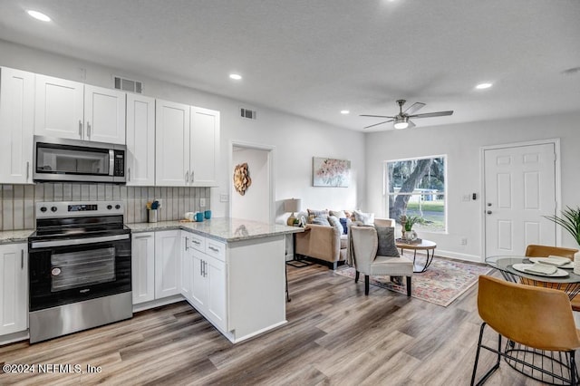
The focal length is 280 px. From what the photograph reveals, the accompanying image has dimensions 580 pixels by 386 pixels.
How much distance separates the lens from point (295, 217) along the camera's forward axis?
5191 millimetres

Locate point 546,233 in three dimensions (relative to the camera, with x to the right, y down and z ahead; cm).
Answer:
(437, 69, 471)

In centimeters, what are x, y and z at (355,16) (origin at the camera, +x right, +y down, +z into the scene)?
(53, -143, 223)

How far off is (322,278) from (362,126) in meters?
3.57

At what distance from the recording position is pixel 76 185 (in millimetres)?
2988

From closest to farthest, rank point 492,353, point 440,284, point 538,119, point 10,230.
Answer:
point 492,353, point 10,230, point 440,284, point 538,119

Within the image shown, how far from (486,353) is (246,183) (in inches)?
177

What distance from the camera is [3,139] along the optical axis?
244cm

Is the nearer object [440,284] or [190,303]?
[190,303]

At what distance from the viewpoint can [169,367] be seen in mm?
2076

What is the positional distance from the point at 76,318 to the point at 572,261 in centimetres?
439

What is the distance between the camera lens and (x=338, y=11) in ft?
7.11

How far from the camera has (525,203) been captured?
193 inches

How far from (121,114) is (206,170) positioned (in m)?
1.13

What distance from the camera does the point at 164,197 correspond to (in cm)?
360

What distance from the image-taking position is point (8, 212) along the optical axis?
8.81ft

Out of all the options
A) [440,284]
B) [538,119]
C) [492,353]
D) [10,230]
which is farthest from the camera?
[538,119]

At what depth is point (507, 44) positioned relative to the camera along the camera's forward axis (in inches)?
102

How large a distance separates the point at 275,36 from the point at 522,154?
4.98 m

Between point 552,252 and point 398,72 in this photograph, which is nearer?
point 552,252

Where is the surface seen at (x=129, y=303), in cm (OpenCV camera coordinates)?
(-164, 113, 281)

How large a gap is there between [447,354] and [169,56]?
12.7 feet
